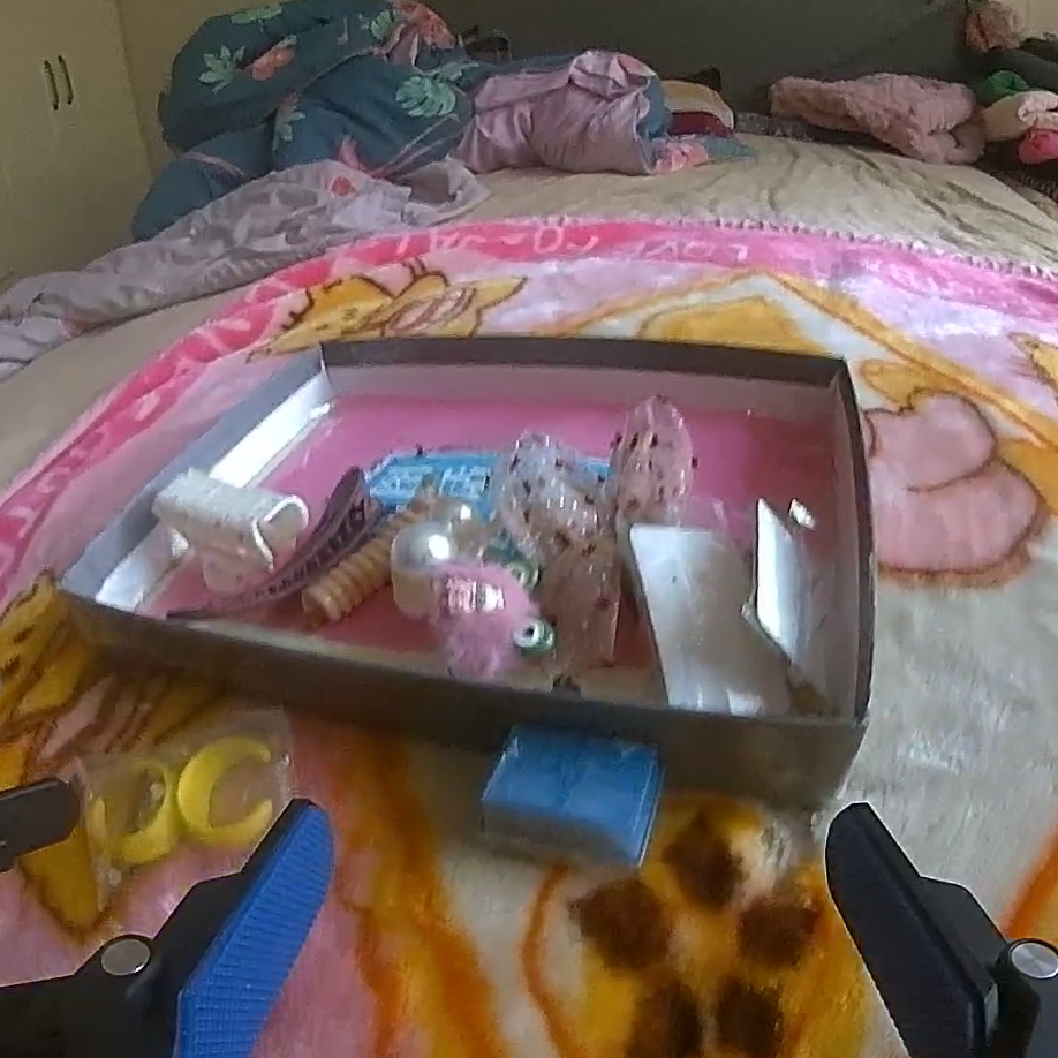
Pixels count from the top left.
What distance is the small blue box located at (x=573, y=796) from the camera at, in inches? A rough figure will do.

7 inches

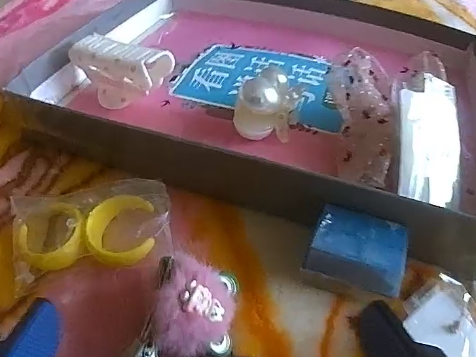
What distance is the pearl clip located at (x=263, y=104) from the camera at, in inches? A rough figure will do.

8 inches

